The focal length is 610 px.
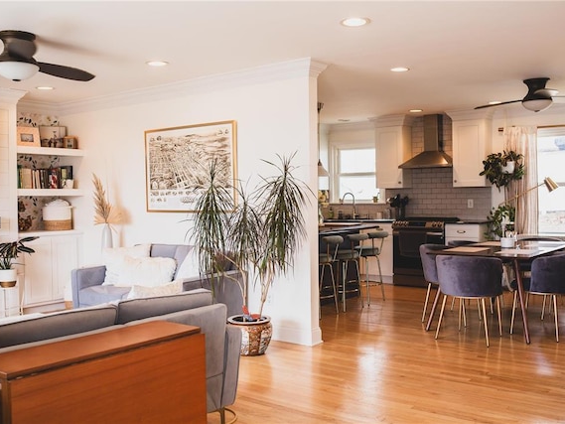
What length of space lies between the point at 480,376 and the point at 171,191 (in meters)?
3.69

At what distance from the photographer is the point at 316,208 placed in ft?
18.1

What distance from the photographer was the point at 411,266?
8729 millimetres

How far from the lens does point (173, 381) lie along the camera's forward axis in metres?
2.83

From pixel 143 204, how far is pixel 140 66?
1886 mm

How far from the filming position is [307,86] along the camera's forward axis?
212 inches

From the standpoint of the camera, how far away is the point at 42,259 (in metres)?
7.20

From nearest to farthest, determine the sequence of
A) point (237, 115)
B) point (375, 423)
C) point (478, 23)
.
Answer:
point (375, 423), point (478, 23), point (237, 115)

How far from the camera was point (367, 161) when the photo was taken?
10138 millimetres

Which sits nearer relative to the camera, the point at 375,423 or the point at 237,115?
the point at 375,423

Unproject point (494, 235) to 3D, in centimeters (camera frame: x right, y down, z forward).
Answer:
(295, 33, 843)

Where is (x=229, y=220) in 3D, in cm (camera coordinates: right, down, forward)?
(-46, 8, 528)

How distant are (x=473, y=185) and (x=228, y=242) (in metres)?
4.59

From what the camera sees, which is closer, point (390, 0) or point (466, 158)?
point (390, 0)

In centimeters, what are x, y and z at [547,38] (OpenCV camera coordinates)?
(205, -134, 469)

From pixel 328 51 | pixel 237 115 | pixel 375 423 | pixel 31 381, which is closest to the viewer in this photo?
pixel 31 381

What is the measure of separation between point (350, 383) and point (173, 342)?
73.5 inches

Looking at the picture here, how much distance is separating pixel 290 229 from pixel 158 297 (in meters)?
1.98

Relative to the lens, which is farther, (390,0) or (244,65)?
(244,65)

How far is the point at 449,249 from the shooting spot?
19.7 ft

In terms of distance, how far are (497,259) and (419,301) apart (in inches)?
91.3

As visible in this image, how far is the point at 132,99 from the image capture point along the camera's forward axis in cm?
686

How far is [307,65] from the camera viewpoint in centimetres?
530
